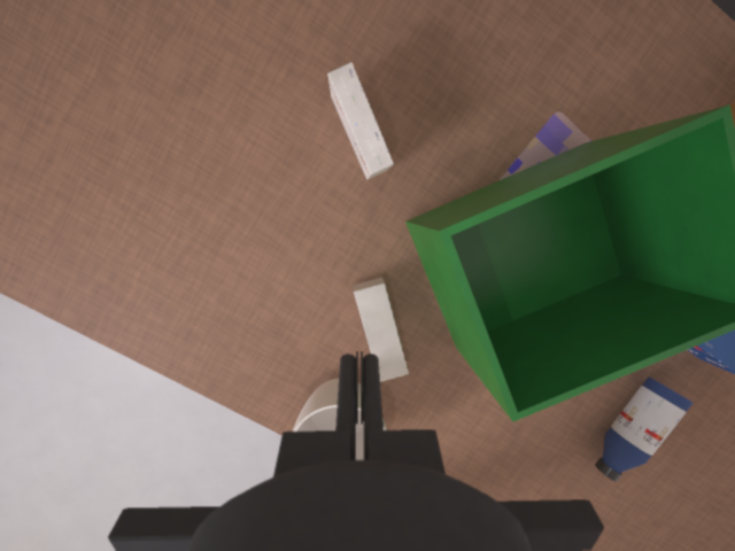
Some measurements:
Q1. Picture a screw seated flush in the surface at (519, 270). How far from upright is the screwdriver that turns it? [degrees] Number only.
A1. 0

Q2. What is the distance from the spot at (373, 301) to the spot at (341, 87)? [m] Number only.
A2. 0.227

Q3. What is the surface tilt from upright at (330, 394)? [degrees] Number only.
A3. 6

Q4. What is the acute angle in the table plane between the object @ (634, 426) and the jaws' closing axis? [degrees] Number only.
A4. 60

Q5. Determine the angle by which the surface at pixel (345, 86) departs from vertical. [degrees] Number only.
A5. 90

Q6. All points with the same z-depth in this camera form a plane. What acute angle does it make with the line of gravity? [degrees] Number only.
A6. 78

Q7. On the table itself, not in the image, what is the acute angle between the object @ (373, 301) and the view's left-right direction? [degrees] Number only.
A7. 75

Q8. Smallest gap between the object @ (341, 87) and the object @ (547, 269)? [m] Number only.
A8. 0.065

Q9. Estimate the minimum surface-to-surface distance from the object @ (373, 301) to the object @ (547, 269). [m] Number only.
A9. 0.054

